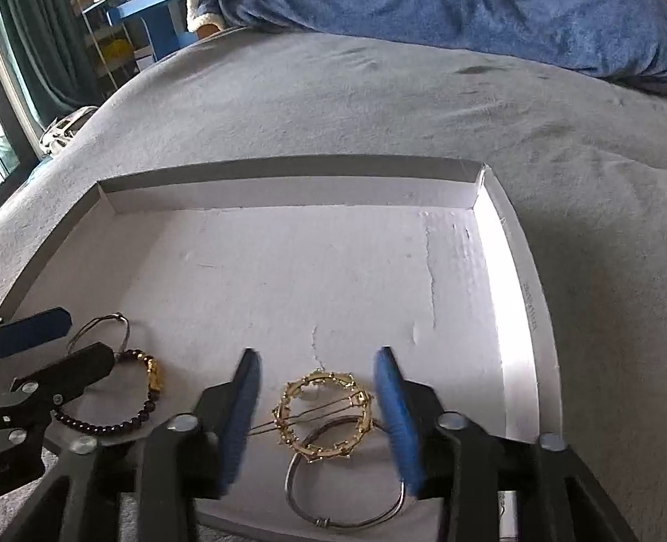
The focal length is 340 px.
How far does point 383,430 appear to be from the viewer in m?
0.124

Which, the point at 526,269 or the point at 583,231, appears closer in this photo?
the point at 526,269

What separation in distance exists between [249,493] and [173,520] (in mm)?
82

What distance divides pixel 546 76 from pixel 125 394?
690mm

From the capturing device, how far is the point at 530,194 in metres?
0.221

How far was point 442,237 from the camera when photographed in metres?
0.191

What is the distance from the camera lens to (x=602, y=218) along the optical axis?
0.198 metres

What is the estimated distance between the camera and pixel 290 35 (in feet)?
2.335

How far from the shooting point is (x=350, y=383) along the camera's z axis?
135 millimetres

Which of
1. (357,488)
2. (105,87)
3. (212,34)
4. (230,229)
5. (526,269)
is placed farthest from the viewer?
(105,87)

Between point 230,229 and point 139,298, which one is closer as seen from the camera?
point 139,298

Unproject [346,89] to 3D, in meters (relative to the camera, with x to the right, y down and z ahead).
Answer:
(0.018, -0.224, 0.381)

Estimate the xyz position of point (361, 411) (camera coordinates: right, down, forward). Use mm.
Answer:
(12, 56, 129)

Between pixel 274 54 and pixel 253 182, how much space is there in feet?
1.691

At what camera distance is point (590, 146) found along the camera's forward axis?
0.274m

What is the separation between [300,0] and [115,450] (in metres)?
0.965

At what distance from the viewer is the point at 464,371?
0.456ft

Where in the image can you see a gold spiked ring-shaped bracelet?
[327, 420]
